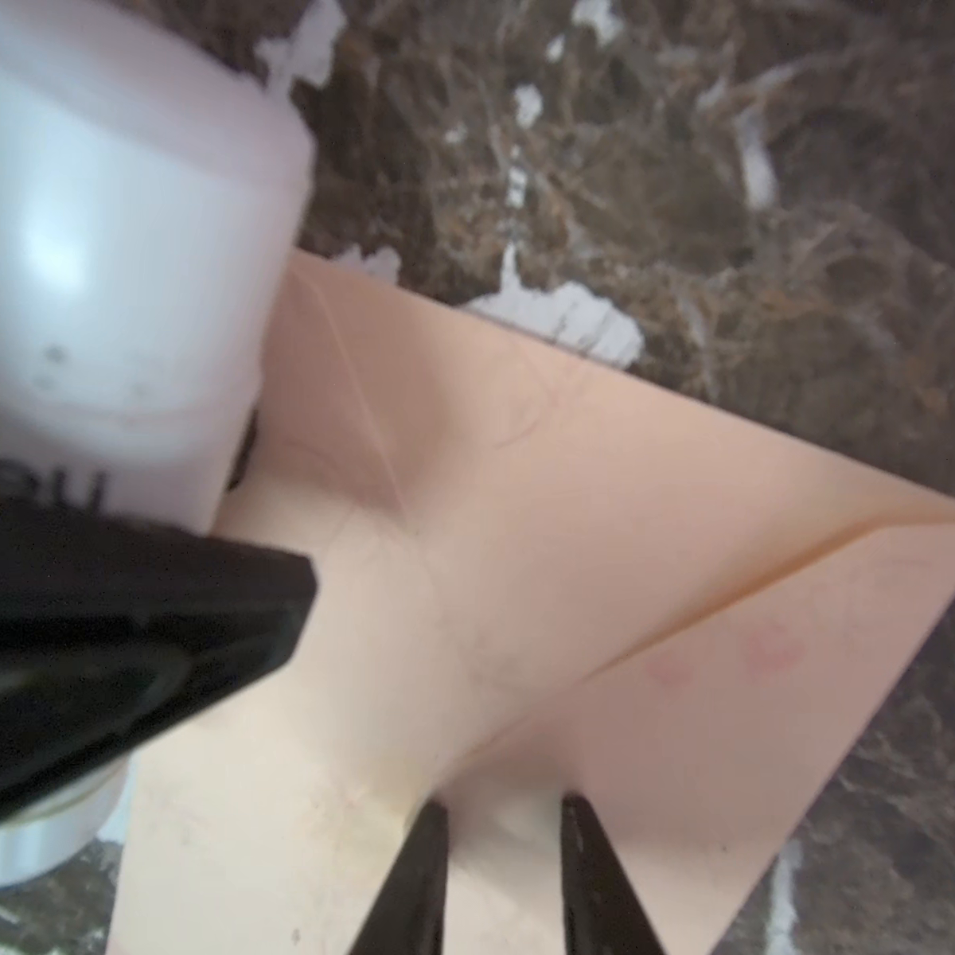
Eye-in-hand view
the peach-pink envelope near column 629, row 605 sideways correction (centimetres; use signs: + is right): 2
